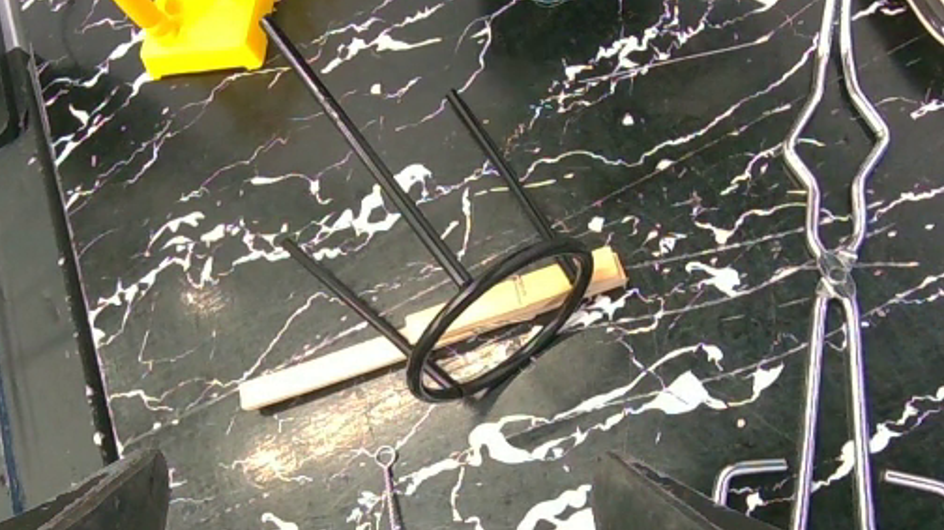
The distance from the camera to the wooden stick at (538, 291) comes out to 293 mm.
With respect to the gripper tips, the lateral displacement of the wooden stick at (538, 291) is 63 mm to the right.
